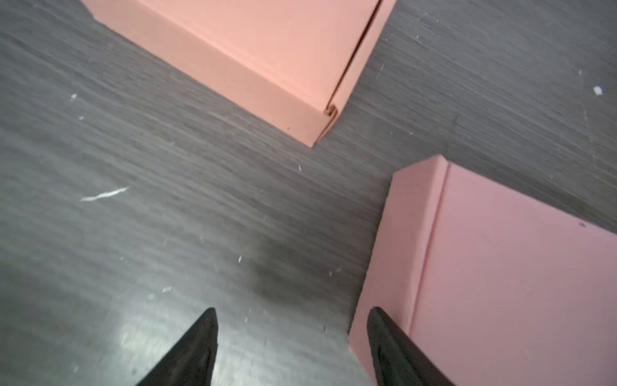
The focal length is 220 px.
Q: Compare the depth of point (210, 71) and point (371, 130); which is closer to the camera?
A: Point (210, 71) is nearer.
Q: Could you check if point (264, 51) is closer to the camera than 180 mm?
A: yep
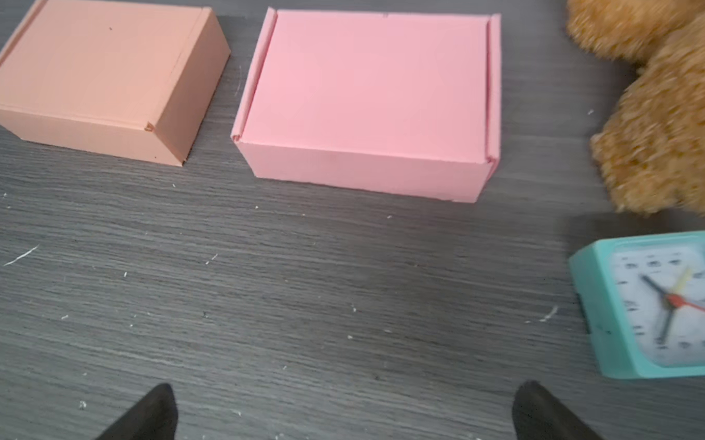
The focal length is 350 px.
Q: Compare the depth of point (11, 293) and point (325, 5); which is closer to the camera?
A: Point (11, 293) is nearer.
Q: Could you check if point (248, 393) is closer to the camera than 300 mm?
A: yep
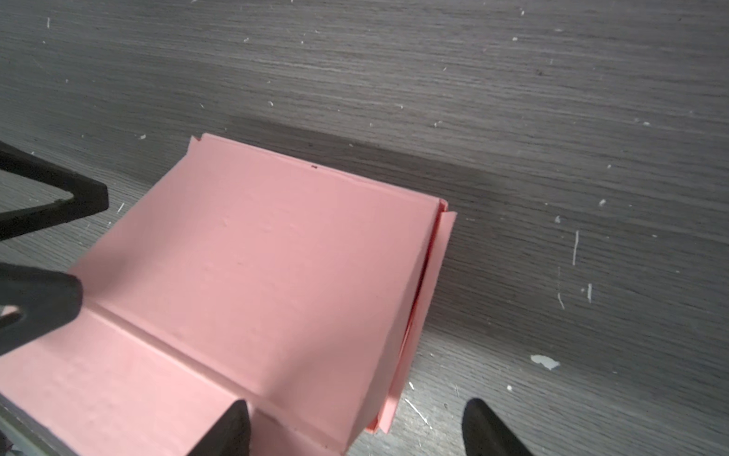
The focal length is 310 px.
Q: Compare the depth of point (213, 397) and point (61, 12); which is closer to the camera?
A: Point (213, 397) is nearer.
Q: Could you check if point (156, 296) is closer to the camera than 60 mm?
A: nope
